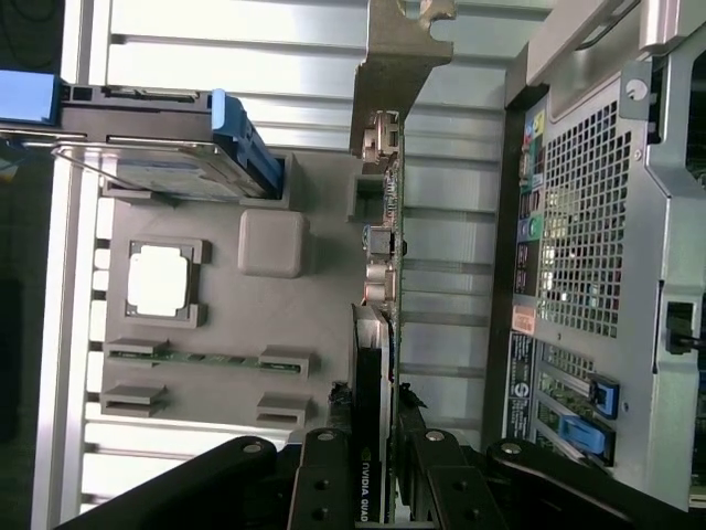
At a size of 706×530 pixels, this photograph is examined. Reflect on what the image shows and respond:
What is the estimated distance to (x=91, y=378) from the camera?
33.5 centimetres

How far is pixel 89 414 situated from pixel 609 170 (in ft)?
1.270

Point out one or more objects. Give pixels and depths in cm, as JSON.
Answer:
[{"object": "narrow green memory strip", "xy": [210, 357], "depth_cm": 32.0}, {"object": "blue-white label", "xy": [166, 166], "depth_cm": 21.8}, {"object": "processor chip", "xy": [157, 279], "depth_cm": 31.4}, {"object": "gpu", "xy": [384, 277], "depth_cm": 15.0}, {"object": "holder", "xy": [286, 362], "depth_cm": 30.4}]

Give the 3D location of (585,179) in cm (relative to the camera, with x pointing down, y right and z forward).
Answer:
(-4.8, 12.4, 22.9)

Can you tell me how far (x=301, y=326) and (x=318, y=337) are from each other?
0.049ft

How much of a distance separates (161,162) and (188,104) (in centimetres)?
4.3

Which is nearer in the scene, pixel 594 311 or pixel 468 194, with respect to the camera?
pixel 594 311

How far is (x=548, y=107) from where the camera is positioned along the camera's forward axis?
27.6 centimetres

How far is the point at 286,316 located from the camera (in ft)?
1.082

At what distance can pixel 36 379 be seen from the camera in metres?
1.186

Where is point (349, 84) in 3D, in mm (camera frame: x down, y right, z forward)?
(-143, -2, 334)

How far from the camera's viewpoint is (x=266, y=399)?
1.054ft

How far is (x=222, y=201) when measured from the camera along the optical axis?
0.326 m

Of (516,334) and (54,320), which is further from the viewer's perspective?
(54,320)

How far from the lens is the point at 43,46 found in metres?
1.194

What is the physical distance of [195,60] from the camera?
336 mm

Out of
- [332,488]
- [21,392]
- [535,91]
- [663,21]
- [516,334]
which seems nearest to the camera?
[332,488]

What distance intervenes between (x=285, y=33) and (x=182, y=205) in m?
0.155
